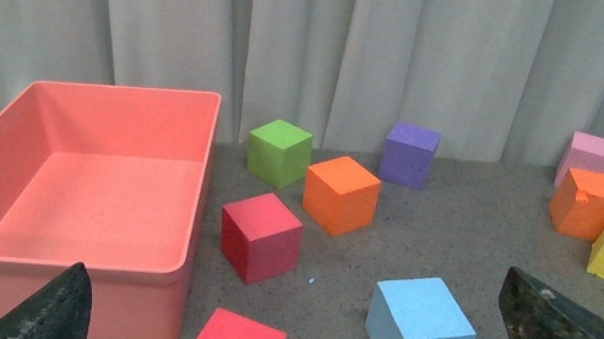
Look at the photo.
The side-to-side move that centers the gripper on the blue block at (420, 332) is 12.5 centimeters right.
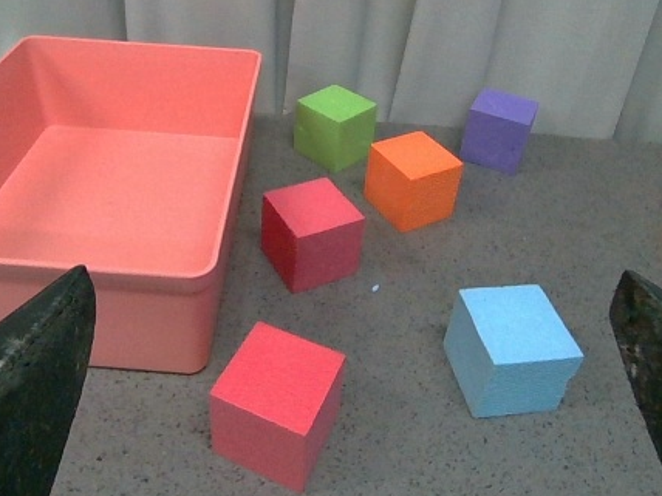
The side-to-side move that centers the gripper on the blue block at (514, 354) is 12.7 centimeters right.
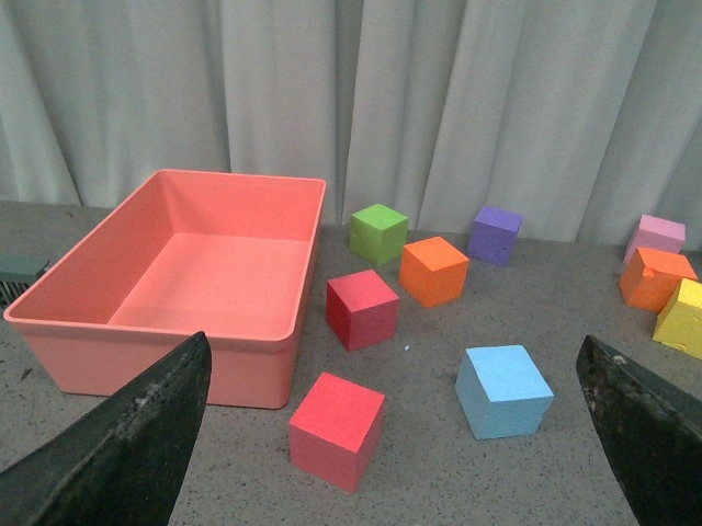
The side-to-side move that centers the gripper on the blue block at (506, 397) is 12.5 centimeters right.
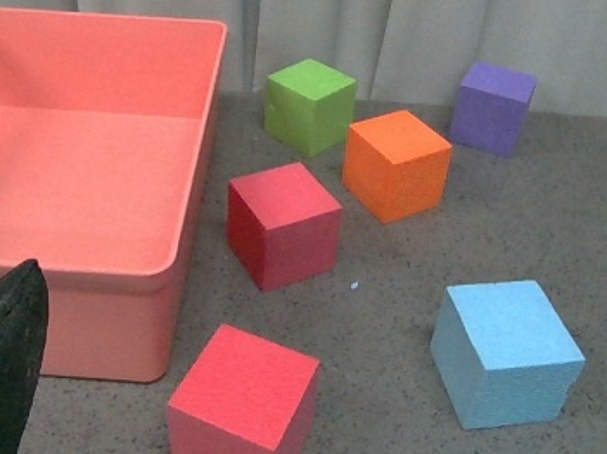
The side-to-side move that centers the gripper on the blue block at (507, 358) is 12.3 centimeters right.
